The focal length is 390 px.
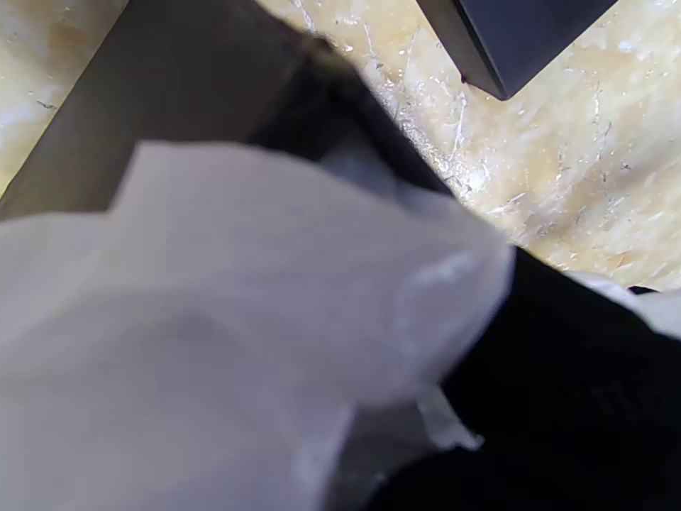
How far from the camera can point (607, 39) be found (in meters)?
0.24

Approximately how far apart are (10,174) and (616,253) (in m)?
0.53

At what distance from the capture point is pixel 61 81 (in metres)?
0.15

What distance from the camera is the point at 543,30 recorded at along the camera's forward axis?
0.18 m

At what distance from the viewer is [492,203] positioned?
1.020 ft

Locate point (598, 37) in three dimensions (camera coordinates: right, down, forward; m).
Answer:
(0.149, -0.127, 0.236)

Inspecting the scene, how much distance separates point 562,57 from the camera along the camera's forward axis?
0.775 ft

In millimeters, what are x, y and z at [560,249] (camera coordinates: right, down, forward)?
(215, -6, 400)

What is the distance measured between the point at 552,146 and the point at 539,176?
0.03 m

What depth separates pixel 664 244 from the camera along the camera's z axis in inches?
18.71

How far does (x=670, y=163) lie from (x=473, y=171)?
0.694ft

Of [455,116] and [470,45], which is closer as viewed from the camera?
[470,45]

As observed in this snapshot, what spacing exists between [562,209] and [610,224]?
8.5cm

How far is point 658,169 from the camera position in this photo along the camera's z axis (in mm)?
359

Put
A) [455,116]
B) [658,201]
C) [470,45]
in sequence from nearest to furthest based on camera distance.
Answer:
1. [470,45]
2. [455,116]
3. [658,201]

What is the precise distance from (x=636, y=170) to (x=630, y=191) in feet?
0.09

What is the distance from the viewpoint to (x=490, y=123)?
251 millimetres

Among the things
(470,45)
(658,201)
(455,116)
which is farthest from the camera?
(658,201)

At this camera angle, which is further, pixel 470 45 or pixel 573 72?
pixel 573 72

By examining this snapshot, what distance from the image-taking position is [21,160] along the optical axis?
0.16 metres

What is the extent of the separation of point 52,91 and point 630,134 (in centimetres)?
37.6

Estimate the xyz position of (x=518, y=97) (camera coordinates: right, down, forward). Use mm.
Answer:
(108, -97, 246)
